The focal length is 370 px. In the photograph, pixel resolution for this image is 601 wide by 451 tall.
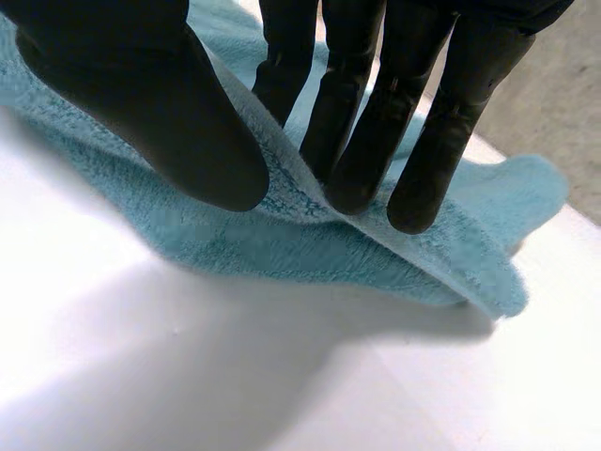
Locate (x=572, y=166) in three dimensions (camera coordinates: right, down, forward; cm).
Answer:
(41.3, -8.3, 54.9)

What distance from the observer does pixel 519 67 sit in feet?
1.872

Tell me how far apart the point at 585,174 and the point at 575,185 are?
0.067 ft

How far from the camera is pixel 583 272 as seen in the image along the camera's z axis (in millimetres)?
445

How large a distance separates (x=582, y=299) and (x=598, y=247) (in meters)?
0.135

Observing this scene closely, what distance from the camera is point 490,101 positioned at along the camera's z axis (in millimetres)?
609

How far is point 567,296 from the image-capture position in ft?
1.325

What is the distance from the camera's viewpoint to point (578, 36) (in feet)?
1.695

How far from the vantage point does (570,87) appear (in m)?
0.533

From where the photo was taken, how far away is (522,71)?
1.866ft

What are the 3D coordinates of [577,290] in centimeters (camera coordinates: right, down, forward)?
(31.9, 7.8, 41.6)

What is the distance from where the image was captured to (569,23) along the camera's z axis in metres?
0.521

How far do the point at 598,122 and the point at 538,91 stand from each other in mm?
92

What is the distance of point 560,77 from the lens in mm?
539

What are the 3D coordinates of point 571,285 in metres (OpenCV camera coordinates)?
(0.315, 0.072, 0.420)
